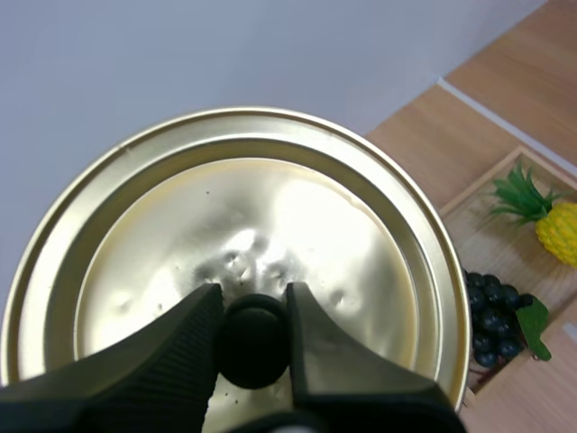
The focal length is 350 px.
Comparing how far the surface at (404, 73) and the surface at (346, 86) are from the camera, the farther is the surface at (404, 73).
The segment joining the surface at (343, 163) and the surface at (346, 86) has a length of twenty-six centimetres.
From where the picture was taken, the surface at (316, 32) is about thirty centimetres away.
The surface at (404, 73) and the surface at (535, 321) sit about thirty-one centimetres from each other.
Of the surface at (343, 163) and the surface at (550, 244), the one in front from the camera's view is the surface at (343, 163).
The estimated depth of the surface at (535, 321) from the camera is thirty-two centimetres.
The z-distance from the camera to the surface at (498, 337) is thirty-two centimetres.
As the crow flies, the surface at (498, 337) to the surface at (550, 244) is twelve centimetres.
